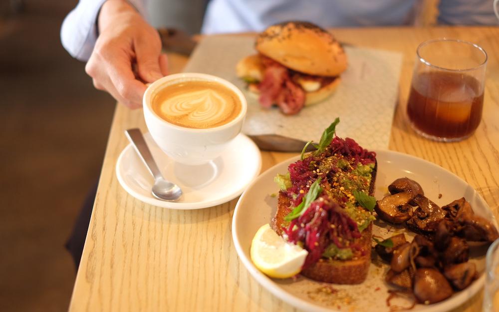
What distance is the white saucer from the camera at, in cm? Digits only.
73.7
what is distance of the burger sandwich to the camera
(Unit: cm) Digits only.
86.3
So how far away from us is the spot at 307,247 in this picture, in cm? Digits only.
60.9
Relative to the avocado toast located at 330,208, how far back does the drinking glass located at 447,89 sit, in cm? Digits only.
14.3
Checking: how far is the paper placemat from my camera right now, in cm? Digits only.
86.9
